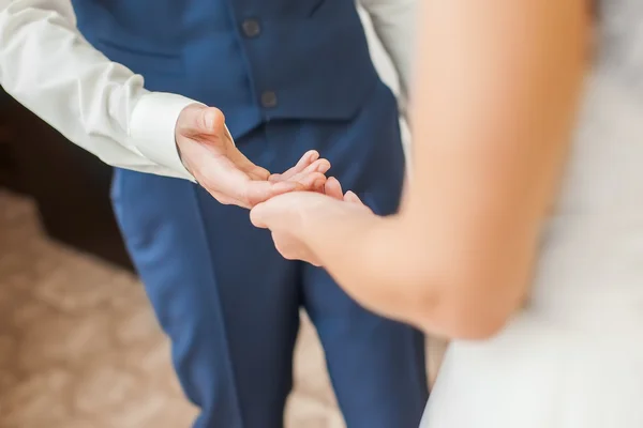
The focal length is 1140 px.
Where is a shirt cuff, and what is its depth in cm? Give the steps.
Position in the image: (159, 130)
Edge pixels: (152, 92), (166, 167)
Apparent size = √((166 - 152)² + (167 - 92)²) = 76 px
Actual size ≈ 8.0 cm
Depth = focal length · actual size / apparent size = 1140 · 8.0 / 76 = 120.0 cm
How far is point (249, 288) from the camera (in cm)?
136.7
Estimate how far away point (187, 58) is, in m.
1.282
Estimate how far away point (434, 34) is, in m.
0.777
